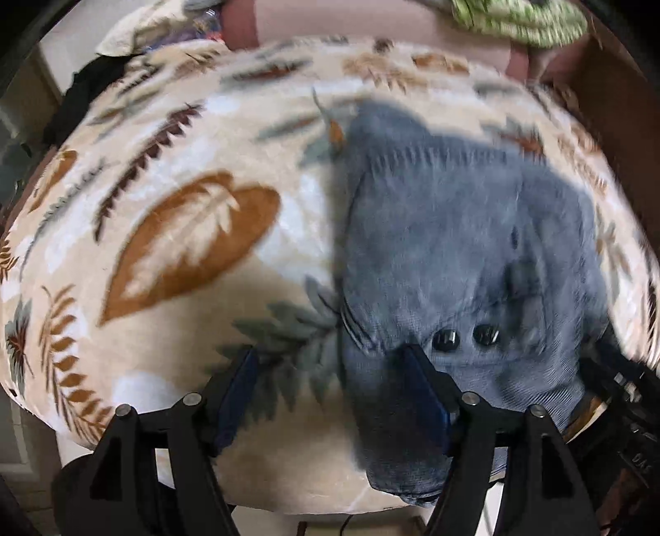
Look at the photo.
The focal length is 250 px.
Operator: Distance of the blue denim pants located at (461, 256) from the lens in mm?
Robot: ~117 mm
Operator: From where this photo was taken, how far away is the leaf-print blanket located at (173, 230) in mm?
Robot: ~163 mm
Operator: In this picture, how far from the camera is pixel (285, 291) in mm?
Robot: ~149 mm
